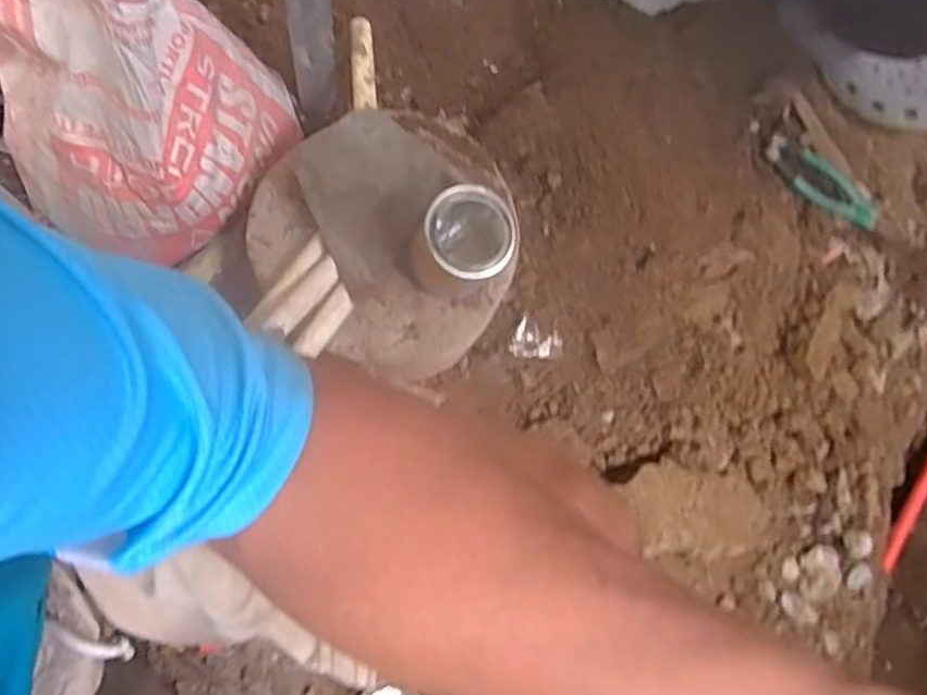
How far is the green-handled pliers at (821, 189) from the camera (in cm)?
83.8
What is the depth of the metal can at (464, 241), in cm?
61.6
